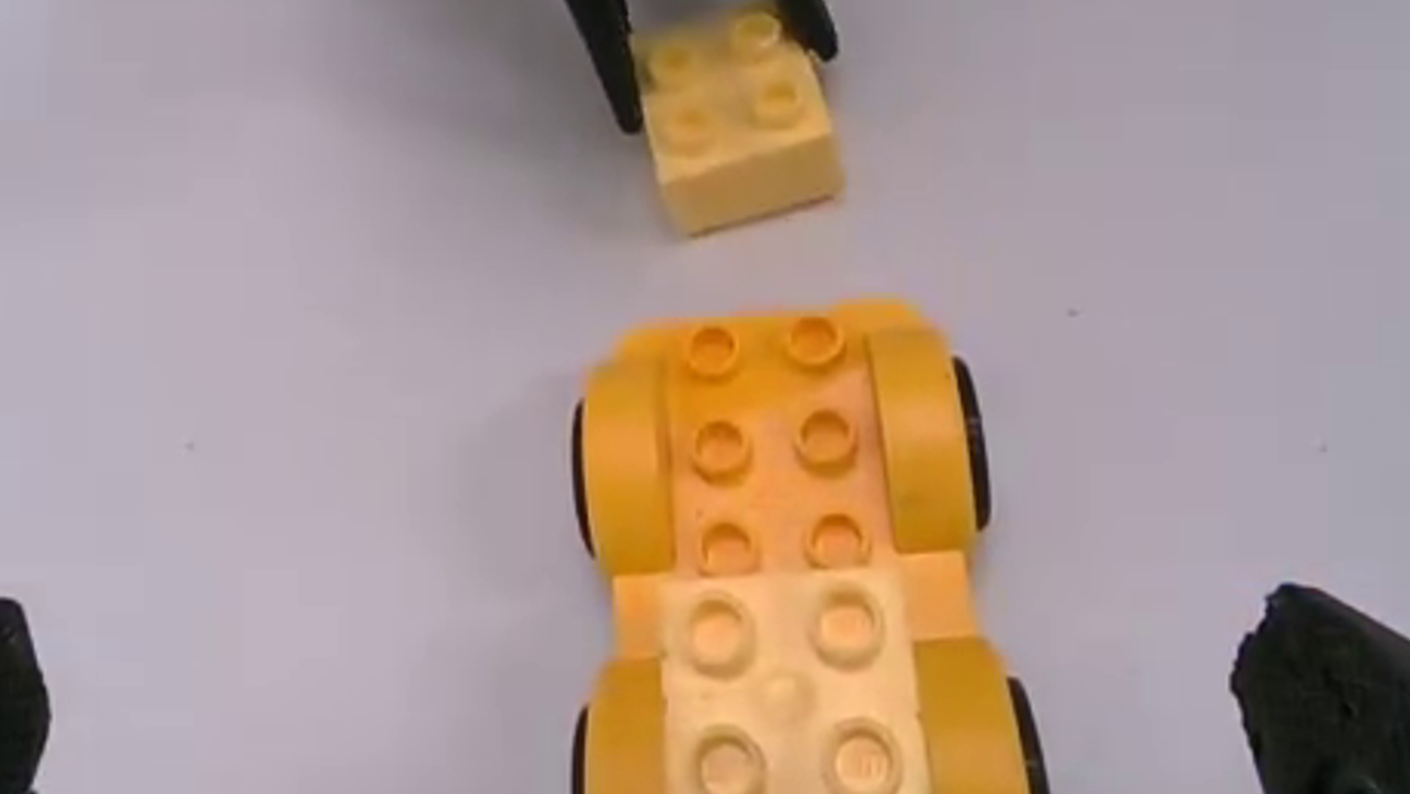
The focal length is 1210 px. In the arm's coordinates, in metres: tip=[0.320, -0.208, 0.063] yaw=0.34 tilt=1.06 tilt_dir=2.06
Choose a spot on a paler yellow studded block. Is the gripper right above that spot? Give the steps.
Paler yellow studded block: pixel (798, 700)
Where the gripper would land: (749, 785)
Error right in the picture: about 0.006 m
Error up in the picture: about 0.009 m
Picture right, in the arm's axes = (cos(yaw), sin(yaw)) = (cos(0.34), sin(0.34)) = (0.943, 0.333)
Picture up, in the arm's axes = (-sin(yaw), cos(yaw)) = (-0.333, 0.943)
Move = error right * picture right + error up * picture up = 0.006 * (0.943, 0.333) + 0.009 * (-0.333, 0.943) = (0.003, 0.010) m
Goal = tip + move = (0.320, -0.208) + (0.003, 0.010) = (0.323, -0.198) m
Distance to move = sqrt(0.003^2 + 0.010^2) = 0.010 m
Lined up (within 0.02 m)? 0.010 < 0.02, so yes
